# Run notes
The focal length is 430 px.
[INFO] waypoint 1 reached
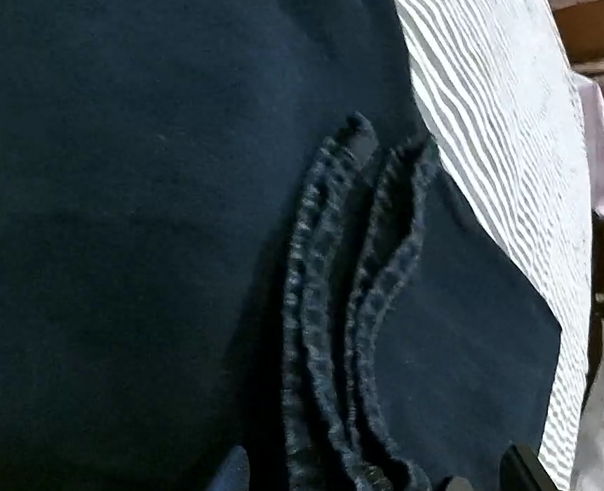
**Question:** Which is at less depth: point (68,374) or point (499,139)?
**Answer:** The nearer one is point (68,374).

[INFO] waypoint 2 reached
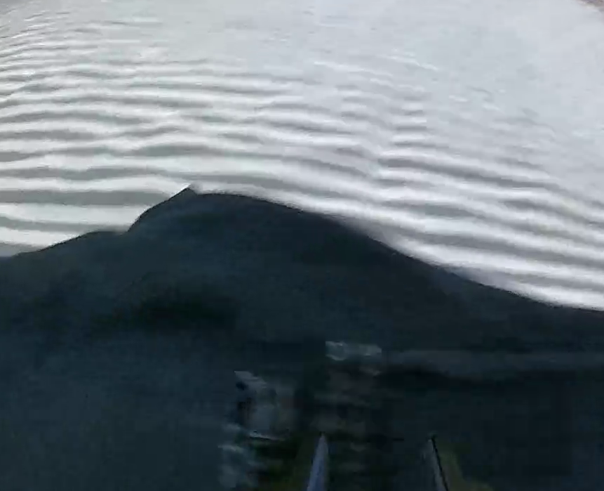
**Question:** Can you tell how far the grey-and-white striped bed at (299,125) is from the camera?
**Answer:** I'd say 25.9 centimeters.

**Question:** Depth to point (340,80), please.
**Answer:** Roughly 30.3 centimeters.

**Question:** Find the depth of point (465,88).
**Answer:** I'd estimate 32.2 centimeters.

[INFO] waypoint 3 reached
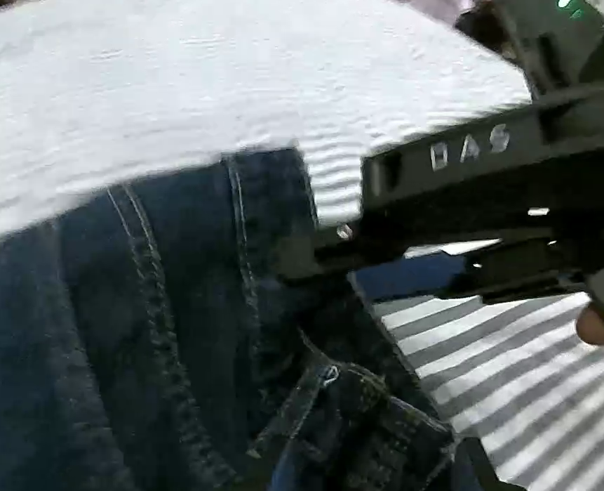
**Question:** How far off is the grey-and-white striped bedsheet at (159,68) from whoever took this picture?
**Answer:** The camera is 46.5 centimeters from the grey-and-white striped bedsheet at (159,68).

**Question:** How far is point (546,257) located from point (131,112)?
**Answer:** 37.3 centimeters

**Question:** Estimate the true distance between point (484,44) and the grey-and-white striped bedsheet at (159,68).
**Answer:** About 175.1 centimeters.

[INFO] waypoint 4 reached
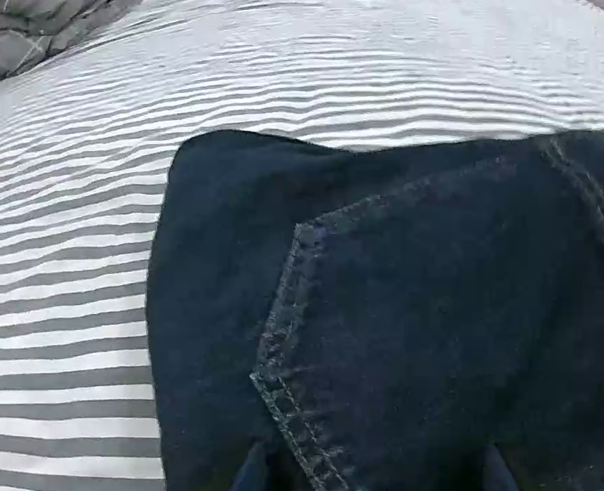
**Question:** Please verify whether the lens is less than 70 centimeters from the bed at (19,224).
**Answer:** Yep.

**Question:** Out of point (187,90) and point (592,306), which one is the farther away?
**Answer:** Point (187,90) is further away.

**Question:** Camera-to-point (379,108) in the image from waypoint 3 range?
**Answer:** I'd say 44.3 centimeters.

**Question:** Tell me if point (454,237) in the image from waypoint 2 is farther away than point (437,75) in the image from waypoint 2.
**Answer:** Nope.

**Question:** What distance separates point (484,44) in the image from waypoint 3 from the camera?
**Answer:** About 172.5 centimeters from the camera.

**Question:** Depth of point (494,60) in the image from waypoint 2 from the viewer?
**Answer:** It's roughly 37.9 centimeters from the lens.

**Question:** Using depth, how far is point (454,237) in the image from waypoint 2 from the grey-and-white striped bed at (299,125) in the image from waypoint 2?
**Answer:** About 11.6 centimeters, straight-line.

